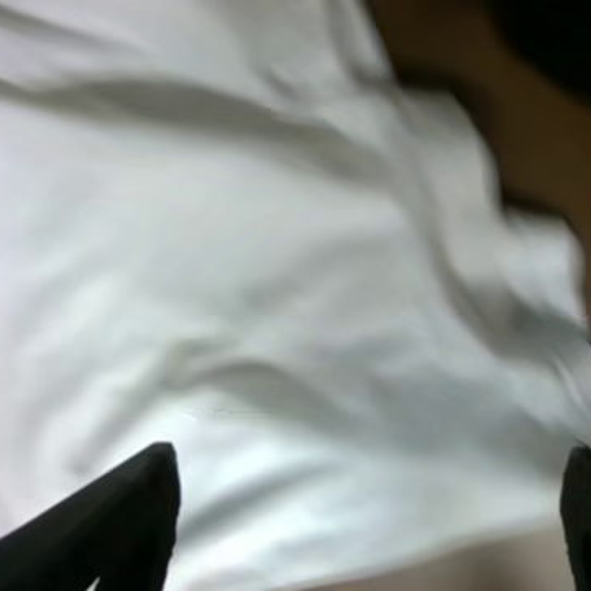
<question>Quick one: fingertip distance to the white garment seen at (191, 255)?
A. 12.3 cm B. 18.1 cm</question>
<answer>B</answer>
